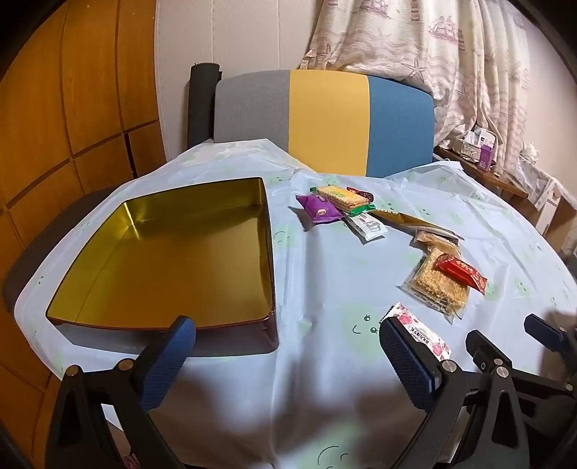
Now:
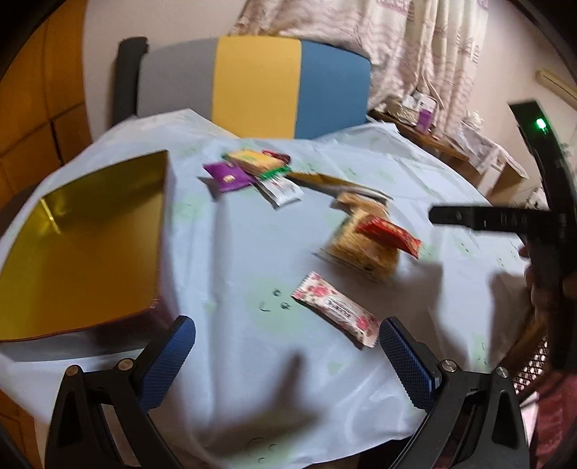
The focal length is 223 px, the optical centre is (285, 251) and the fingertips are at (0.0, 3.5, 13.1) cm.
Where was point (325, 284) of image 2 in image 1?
[409, 314]
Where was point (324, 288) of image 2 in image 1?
[408, 317]
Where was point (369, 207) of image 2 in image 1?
[444, 247]
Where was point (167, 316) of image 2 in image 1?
[275, 329]
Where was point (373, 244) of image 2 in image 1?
[447, 280]
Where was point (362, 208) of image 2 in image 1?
[438, 247]
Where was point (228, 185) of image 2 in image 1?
[321, 218]
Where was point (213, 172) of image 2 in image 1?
[306, 203]
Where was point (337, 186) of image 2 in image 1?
[415, 225]
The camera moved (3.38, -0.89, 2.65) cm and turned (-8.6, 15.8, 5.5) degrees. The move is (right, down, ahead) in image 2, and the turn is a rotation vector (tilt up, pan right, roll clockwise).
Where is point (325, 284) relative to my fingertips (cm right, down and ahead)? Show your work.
Match in image 1: (409, 314)
Lens distortion: too large to triangulate
Estimated depth ≈ 20.3 cm
Right of the camera = (x - centre x) × depth / focal length = (325 - 285) × 20.3 / 223 = 3.6 cm
Down from the camera = (y - centre y) × depth / focal length = (284 - 251) × 20.3 / 223 = 3.0 cm
Offset = (right, down, depth) - fingertips = (3.6, 3.0, 20.3) - (0.0, 3.5, 13.1) = (3.6, -0.5, 7.2) cm
Between the fingers? no
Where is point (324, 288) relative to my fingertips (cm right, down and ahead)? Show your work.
Match in image 1: (408, 317)
Lens distortion: too large to triangulate
Estimated depth ≈ 19.9 cm
Right of the camera = (x - centre x) × depth / focal length = (324 - 285) × 19.9 / 223 = 3.5 cm
Down from the camera = (y - centre y) × depth / focal length = (288 - 251) × 19.9 / 223 = 3.3 cm
Offset = (right, down, depth) - fingertips = (3.5, 3.3, 19.9) - (0.0, 3.5, 13.1) = (3.5, -0.2, 6.8) cm
Between the fingers? no
